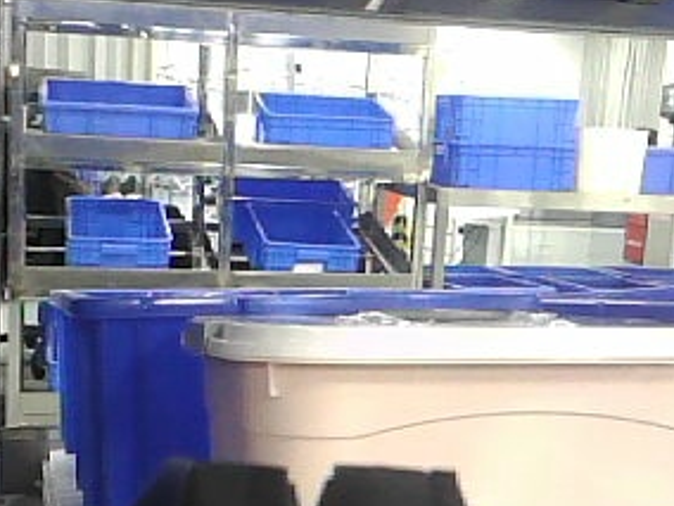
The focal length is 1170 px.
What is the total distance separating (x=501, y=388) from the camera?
62.0 cm

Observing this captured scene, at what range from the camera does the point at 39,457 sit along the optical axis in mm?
955

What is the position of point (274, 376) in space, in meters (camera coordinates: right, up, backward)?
(-0.032, -0.064, -0.600)

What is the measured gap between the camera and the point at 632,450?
0.650 metres

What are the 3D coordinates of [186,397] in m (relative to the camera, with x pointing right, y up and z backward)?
(-0.101, -0.097, -0.778)

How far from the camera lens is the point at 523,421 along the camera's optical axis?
2.050 feet

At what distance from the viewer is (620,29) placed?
122.5 centimetres

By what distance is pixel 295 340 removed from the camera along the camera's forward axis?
0.592m

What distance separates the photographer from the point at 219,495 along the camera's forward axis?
107mm

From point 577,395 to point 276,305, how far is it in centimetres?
24.2

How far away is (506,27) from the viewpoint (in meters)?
1.171

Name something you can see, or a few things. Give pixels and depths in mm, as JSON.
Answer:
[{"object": "white bin", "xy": [523, 454], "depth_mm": 626}]
